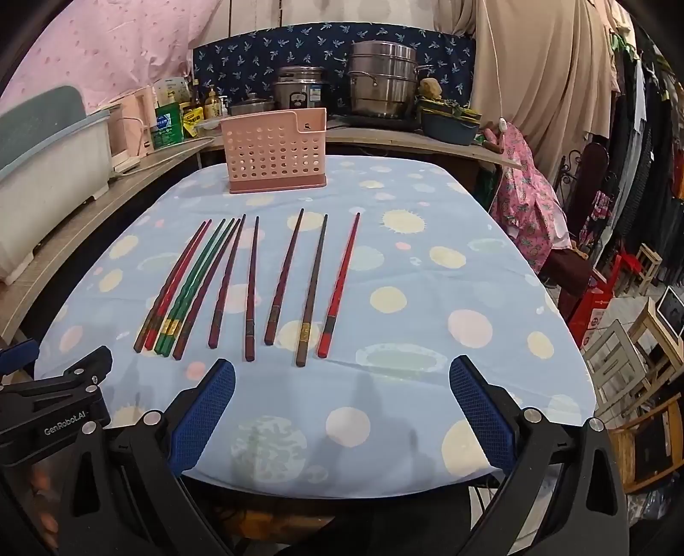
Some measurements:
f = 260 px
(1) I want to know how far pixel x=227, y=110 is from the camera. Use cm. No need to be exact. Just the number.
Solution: 110
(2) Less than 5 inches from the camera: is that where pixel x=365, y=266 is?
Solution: No
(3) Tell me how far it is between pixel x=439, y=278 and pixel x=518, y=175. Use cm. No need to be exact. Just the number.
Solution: 92
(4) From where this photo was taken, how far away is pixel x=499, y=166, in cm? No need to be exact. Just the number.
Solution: 84
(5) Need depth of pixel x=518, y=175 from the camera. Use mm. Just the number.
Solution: 824
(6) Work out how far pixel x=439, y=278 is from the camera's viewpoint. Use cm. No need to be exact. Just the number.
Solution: 28
